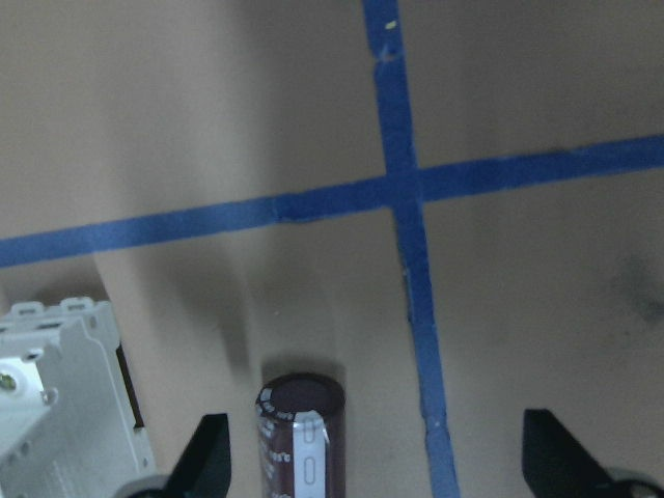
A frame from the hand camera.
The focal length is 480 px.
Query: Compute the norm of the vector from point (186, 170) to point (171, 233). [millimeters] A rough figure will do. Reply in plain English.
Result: Estimated: 23 mm.
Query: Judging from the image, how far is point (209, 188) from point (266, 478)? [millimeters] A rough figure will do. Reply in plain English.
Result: Best guess: 99 mm.
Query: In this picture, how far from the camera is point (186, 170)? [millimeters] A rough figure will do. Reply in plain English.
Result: About 156 mm from the camera.
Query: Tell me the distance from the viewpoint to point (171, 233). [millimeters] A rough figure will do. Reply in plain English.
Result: Close to 163 mm.
